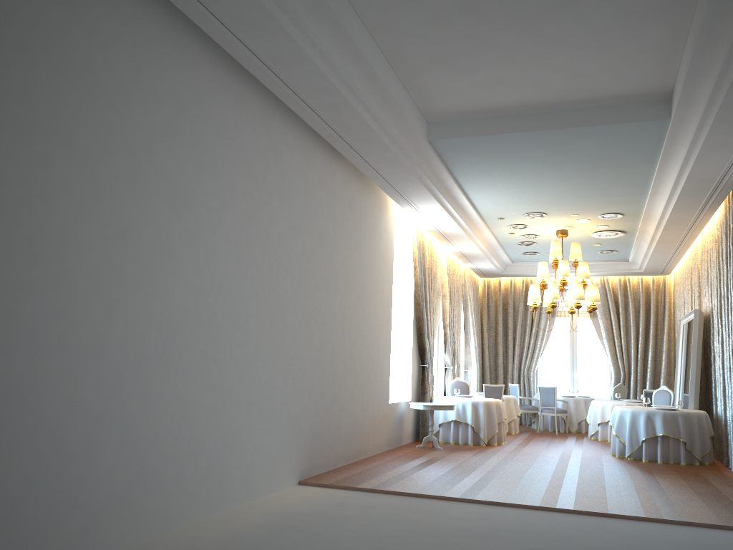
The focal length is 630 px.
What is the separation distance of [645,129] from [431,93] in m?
2.64

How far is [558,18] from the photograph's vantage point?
5.83 metres

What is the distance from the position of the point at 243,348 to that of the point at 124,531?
2055 millimetres

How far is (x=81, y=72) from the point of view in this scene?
4.31 meters

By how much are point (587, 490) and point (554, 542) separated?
8.35 ft

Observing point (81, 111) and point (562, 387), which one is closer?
point (81, 111)

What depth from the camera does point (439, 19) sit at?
19.4 feet

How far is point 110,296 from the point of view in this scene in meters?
4.54

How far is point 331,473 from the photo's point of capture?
806 cm

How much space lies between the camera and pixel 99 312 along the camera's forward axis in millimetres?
4432

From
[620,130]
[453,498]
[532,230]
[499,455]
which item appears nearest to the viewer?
[453,498]

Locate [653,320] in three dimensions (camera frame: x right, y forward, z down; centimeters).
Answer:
(749, 1658, 119)

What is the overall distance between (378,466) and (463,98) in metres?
4.99

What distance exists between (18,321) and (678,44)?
6206 mm

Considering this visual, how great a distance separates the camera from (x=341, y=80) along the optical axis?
20.5ft

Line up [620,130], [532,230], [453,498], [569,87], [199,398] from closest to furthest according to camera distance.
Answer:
[199,398] → [453,498] → [569,87] → [620,130] → [532,230]

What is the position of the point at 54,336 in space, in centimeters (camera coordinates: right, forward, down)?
(-199, 406, 40)

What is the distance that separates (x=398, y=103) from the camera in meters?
7.10

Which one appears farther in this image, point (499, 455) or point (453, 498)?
point (499, 455)

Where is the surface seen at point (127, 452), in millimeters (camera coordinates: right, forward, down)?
(-1763, 4675, 1305)

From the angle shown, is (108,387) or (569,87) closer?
(108,387)

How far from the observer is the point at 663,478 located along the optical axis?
862cm

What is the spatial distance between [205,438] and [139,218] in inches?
80.8
